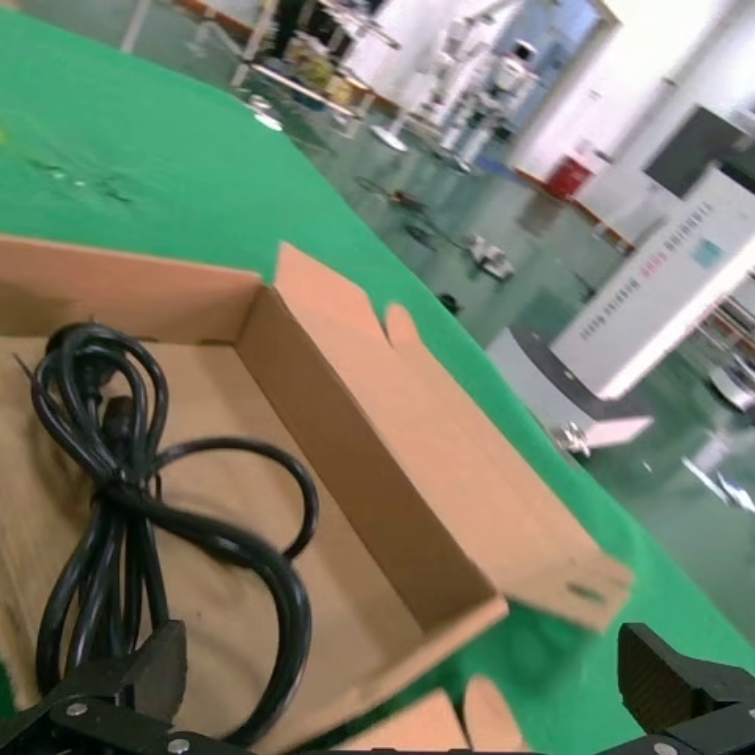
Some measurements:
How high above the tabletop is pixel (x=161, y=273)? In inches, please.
1.9 inches

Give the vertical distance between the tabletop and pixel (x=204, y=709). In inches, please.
0.0 inches

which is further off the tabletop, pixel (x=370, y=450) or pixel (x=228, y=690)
pixel (x=370, y=450)

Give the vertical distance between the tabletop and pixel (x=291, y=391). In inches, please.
0.7 inches

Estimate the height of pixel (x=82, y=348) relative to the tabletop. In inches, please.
1.4 inches

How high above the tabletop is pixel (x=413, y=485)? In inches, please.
1.9 inches

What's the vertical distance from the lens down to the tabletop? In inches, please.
9.1 inches

